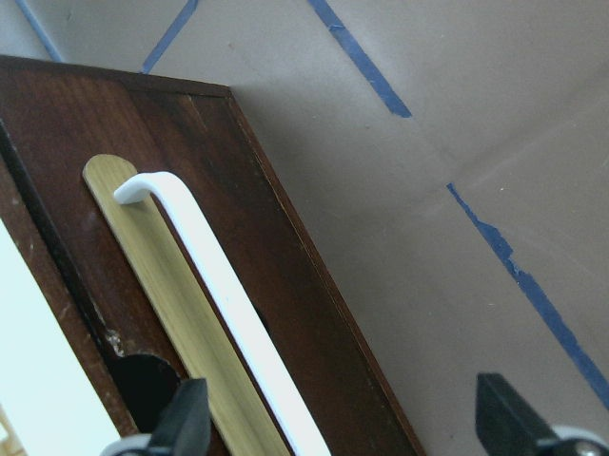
[request] would 1.2 in of forward travel leave the gripper short of the white bar handle at pixel (x=273, y=379)
Return a boolean.
[reply] False
[request] For the white bar handle at pixel (x=273, y=379), what's the left/right correction for the gripper? Round it.
[reply] 1 in to the left
